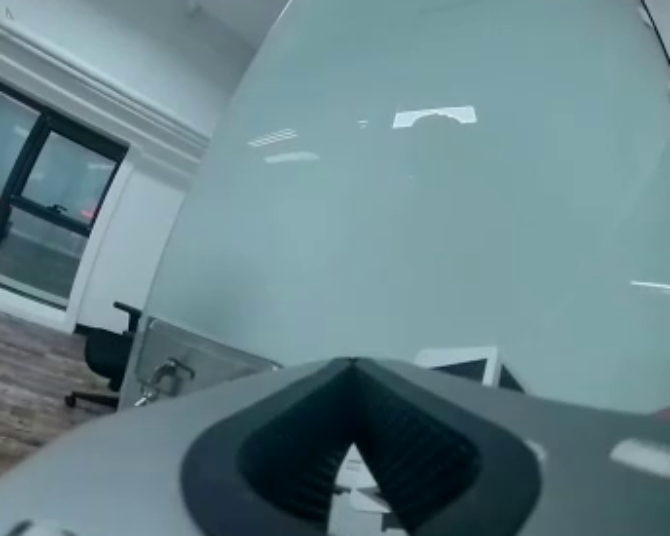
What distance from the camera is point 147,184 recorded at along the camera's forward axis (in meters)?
2.356

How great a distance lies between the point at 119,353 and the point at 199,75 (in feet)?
8.273

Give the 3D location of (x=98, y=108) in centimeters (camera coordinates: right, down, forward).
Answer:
(-208.3, -128.0, 193.8)

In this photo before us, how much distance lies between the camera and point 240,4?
2036 mm

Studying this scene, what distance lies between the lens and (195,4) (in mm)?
2050

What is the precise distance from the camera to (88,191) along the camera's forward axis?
2.215 m

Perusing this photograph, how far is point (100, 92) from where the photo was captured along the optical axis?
178.7 cm

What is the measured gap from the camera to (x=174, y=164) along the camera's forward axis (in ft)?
8.117

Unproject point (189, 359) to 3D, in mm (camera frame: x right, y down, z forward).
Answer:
(-148, 97, 289)

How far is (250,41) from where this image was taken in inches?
98.31

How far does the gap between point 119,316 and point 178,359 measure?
269.6 cm

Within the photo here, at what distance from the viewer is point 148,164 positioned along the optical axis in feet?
7.666

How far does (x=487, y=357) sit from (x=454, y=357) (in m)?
0.020

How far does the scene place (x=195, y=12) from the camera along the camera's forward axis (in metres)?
2.145

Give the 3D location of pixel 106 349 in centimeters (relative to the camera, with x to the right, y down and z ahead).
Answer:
(-112.2, 43.6, 127.4)
